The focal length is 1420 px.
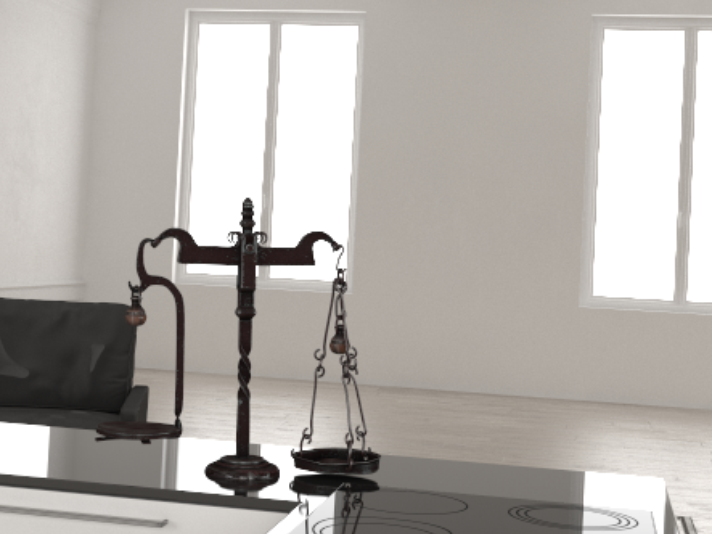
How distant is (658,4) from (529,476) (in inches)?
420

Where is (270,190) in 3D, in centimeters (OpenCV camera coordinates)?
(-81, -73, 1344)

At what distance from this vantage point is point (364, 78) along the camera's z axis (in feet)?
43.1

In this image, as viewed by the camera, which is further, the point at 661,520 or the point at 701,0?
the point at 701,0

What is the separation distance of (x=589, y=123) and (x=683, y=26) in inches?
46.7

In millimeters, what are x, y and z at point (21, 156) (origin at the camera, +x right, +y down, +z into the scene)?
(-2858, -940, 11972)

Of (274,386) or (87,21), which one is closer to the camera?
(274,386)

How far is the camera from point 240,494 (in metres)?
2.30

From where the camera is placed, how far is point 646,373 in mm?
12761

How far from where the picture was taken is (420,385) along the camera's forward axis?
13.1 metres

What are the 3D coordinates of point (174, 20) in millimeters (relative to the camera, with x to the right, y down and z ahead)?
(-1739, -2363, 13441)

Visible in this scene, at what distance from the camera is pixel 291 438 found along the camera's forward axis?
9346 millimetres

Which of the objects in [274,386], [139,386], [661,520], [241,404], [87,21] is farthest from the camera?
[87,21]

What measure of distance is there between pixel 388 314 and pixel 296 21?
2.90 metres

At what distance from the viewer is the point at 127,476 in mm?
2397

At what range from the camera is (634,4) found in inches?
502

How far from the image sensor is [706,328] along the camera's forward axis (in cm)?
1267

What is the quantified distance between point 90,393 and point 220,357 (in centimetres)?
706

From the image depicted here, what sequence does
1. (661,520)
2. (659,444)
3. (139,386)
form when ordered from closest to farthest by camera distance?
(661,520) → (139,386) → (659,444)

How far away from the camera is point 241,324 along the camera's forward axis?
8.18ft

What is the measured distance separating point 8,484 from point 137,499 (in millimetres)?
233

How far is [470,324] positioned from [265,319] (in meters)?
1.90

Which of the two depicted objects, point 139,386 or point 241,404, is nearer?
point 241,404
